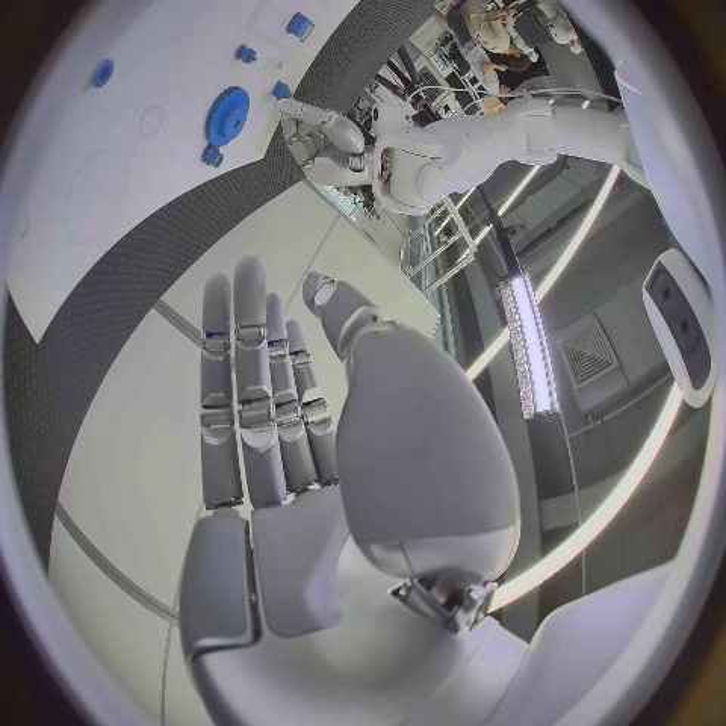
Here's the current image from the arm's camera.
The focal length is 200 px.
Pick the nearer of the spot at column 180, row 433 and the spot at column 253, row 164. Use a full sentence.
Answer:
Depth-wise, of the spot at column 180, row 433 and the spot at column 253, row 164, the nearer is the spot at column 253, row 164.
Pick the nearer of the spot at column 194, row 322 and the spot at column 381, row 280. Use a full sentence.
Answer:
Depth-wise, of the spot at column 194, row 322 and the spot at column 381, row 280, the nearer is the spot at column 194, row 322.
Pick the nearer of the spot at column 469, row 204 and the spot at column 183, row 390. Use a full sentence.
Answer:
Depth-wise, of the spot at column 469, row 204 and the spot at column 183, row 390, the nearer is the spot at column 183, row 390.
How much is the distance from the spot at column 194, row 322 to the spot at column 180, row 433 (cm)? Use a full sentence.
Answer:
The distance from the spot at column 194, row 322 to the spot at column 180, row 433 is 51 cm.
